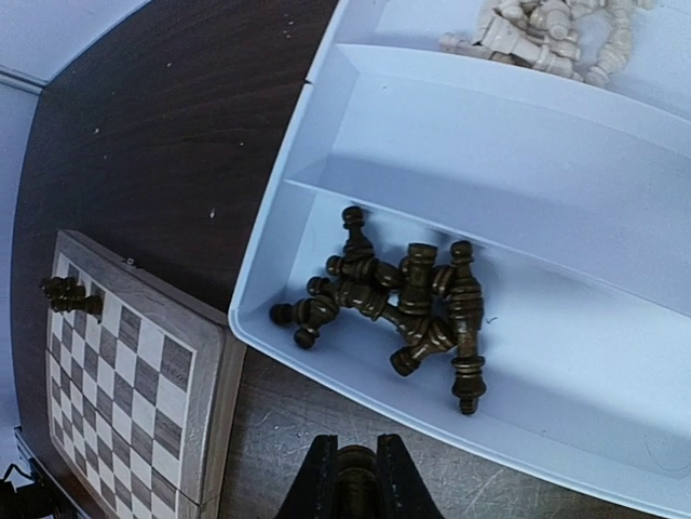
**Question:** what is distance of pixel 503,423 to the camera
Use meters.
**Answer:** ~0.156 m

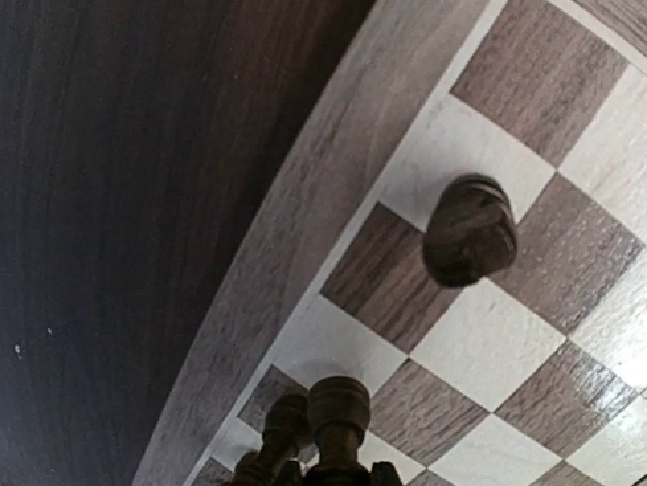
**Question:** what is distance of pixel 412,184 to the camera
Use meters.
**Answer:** ~0.102 m

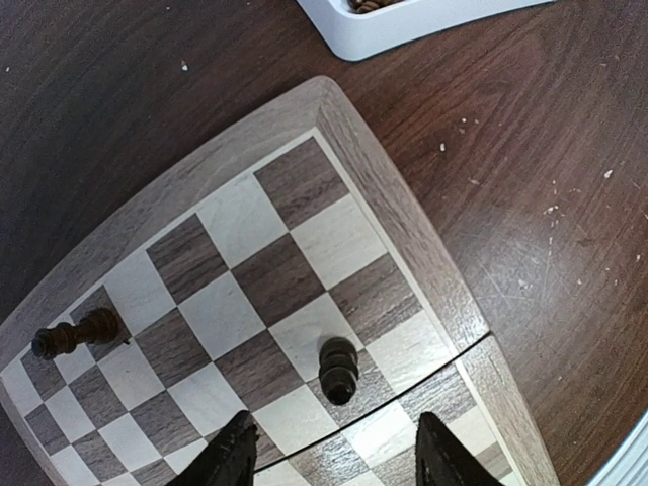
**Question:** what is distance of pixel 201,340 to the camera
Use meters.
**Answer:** ~0.142 m

